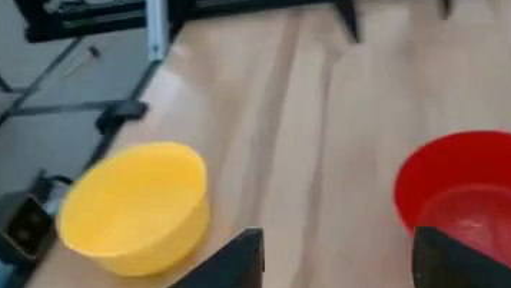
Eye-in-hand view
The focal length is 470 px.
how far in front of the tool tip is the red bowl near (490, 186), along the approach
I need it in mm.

Estimated 222mm.

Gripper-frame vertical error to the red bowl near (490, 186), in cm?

Move the gripper 8.0cm down.

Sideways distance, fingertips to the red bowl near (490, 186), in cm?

Roughly 13.8cm right.

